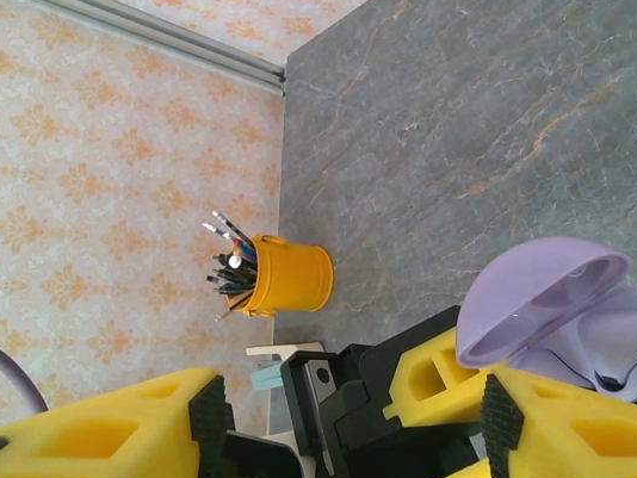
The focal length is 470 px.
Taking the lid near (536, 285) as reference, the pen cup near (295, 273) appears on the left side in the photo.
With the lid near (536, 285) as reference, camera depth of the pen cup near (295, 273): farther.
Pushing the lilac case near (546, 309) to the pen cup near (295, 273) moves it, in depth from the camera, farther
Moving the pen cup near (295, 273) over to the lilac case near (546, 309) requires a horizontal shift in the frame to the right.
